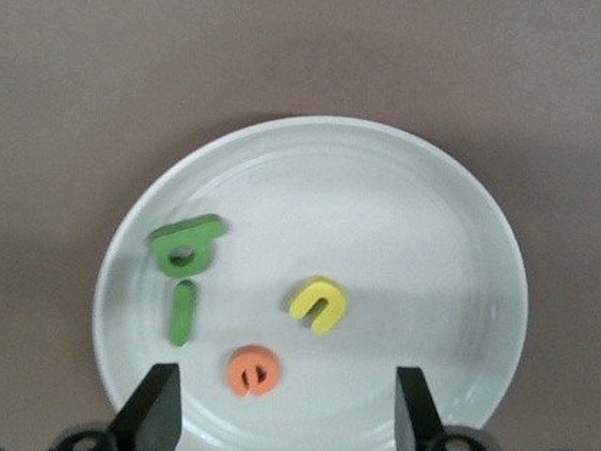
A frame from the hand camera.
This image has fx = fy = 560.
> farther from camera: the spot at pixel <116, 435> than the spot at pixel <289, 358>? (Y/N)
N
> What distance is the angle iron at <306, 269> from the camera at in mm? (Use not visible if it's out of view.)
not visible
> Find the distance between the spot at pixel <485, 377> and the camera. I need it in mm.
about 274mm
